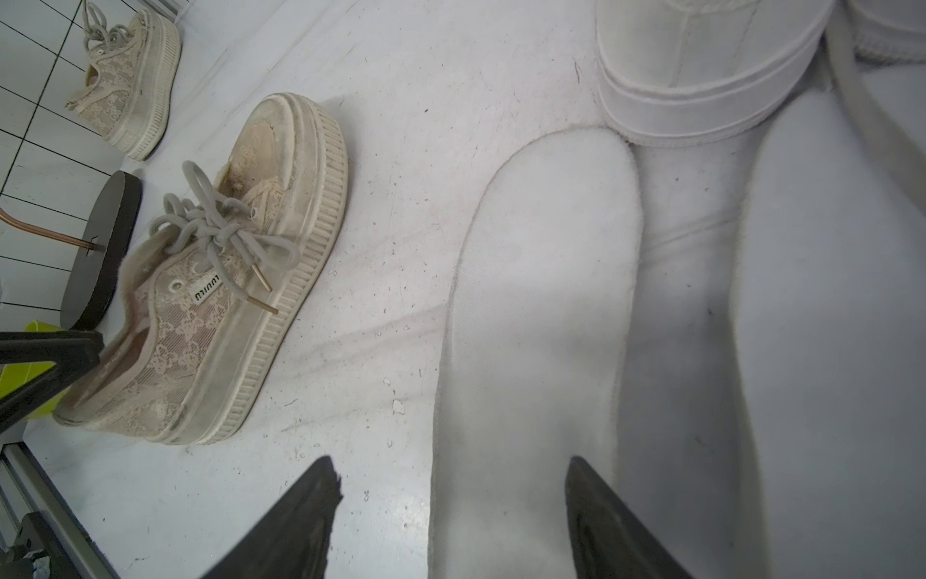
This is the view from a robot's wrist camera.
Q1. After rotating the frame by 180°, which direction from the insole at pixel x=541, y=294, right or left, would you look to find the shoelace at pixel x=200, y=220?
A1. Right

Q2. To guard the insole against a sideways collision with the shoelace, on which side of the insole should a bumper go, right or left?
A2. Left

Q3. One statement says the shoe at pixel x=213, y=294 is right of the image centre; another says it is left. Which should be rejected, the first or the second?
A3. The first

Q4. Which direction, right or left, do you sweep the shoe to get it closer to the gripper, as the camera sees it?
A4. Right

